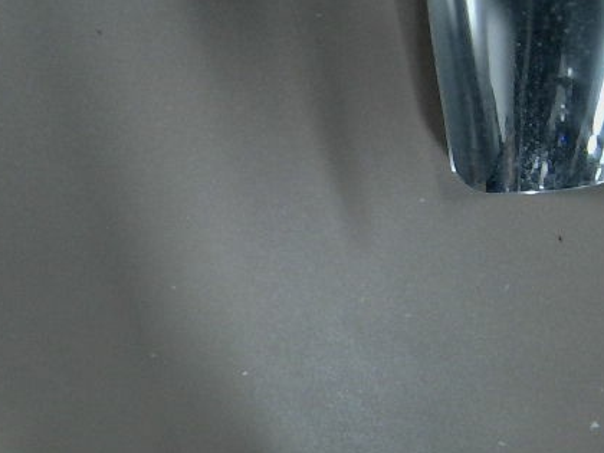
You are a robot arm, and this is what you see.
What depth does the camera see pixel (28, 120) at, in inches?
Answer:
approx. 9 in
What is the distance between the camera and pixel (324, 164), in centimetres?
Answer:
approx. 25 cm
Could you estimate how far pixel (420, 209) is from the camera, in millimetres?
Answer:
approx. 255 mm
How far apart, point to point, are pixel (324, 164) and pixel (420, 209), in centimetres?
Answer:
approx. 4 cm
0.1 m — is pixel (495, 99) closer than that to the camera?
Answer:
no
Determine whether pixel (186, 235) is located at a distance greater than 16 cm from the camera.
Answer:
yes
